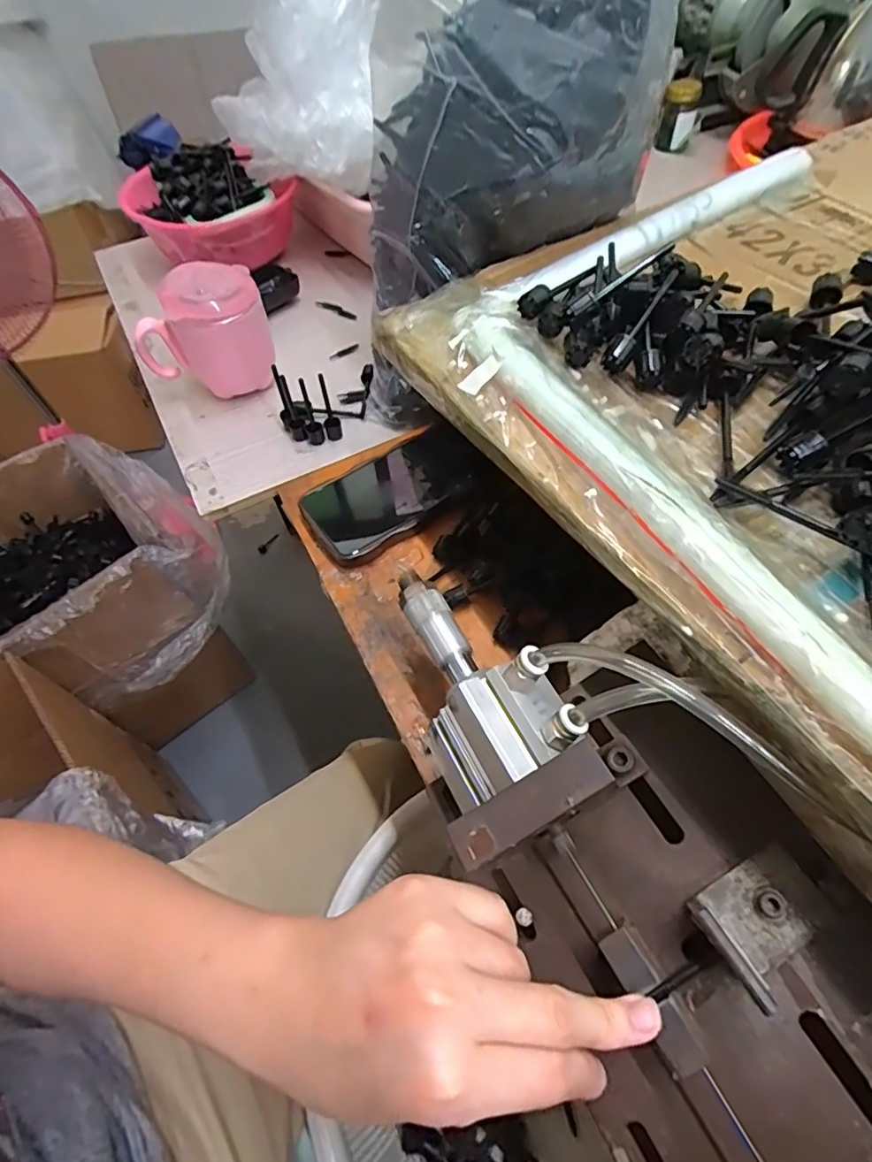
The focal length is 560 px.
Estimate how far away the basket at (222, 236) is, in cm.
61.9
